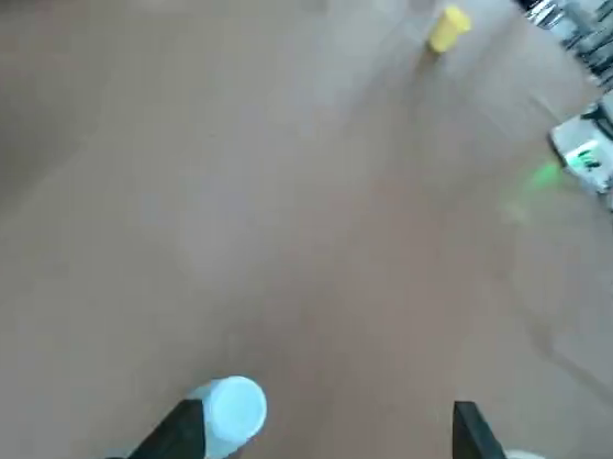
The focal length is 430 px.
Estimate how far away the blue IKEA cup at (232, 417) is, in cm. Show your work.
True size ≈ 6.3 cm
Edges: (225, 378), (239, 448)
Size in the image = √((239 − 225)² + (448 − 378)²) = 71 px
Distance = focal length × true size ÷ size in the image = 430 × 6.3 ÷ 71 = 38.2 cm
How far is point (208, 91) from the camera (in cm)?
62.9
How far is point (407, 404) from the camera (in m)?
0.573
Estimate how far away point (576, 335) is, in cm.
83.8
